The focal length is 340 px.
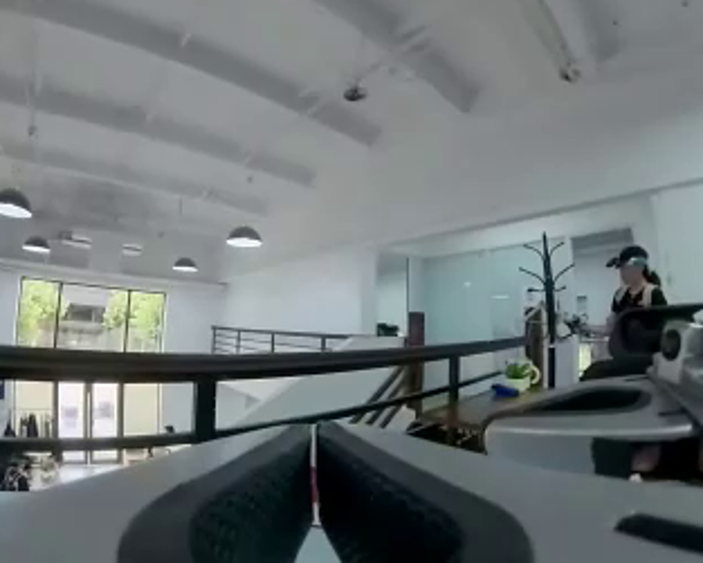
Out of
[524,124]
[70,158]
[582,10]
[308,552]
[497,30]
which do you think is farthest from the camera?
[70,158]

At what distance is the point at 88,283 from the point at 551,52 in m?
7.422

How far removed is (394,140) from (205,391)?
4533mm

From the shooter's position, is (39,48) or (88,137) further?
(88,137)

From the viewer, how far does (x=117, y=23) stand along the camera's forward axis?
222.8cm

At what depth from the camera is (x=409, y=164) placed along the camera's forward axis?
4449mm

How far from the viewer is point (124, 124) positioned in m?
3.545

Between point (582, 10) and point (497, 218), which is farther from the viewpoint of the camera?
point (497, 218)

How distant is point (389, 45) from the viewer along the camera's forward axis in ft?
9.097

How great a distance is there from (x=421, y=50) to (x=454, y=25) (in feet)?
1.350

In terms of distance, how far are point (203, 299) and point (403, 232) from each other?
13.888 feet

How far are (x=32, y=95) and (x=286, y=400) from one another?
4632 millimetres

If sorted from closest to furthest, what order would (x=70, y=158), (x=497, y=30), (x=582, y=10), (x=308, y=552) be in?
(x=308, y=552) → (x=582, y=10) → (x=497, y=30) → (x=70, y=158)

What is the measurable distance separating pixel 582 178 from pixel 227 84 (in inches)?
148.97

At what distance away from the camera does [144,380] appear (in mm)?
748

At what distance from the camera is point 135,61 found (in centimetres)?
278.3

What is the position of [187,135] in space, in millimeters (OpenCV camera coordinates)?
(-2263, -2050, 4144)

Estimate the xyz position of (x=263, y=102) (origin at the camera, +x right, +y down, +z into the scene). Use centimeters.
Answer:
(-104.9, -222.5, 375.8)

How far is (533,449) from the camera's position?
0.150 m

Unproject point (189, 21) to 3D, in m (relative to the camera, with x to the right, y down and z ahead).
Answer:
(-1.470, -2.464, 2.458)

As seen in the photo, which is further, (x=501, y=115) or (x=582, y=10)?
(x=501, y=115)

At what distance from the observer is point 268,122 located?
417.8cm

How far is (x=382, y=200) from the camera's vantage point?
471.5 cm
